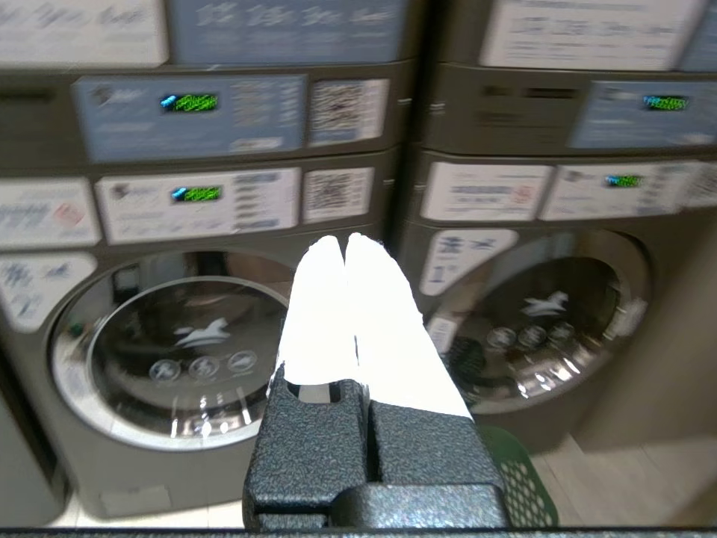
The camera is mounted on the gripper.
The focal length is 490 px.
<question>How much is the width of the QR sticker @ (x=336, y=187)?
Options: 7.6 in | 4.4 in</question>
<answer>4.4 in</answer>
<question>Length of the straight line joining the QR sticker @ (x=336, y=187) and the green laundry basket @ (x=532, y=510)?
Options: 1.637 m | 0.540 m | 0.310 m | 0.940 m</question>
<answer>0.940 m</answer>
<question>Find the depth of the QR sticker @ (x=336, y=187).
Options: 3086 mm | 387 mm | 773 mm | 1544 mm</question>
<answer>773 mm</answer>
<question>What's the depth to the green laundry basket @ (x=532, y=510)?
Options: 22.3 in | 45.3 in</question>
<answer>45.3 in</answer>
